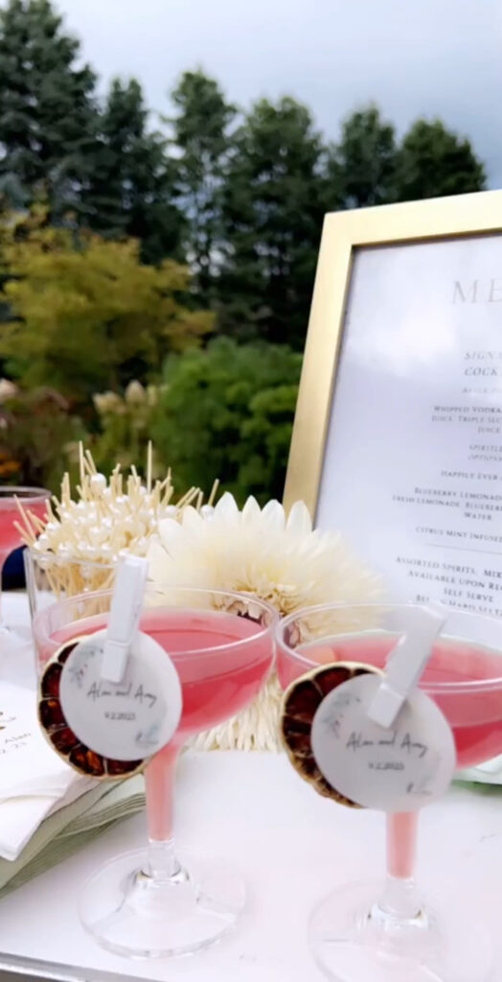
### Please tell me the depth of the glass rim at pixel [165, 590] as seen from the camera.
54.7 cm

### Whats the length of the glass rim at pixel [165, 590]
9.7 cm

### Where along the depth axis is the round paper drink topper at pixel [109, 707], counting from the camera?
45.1 cm

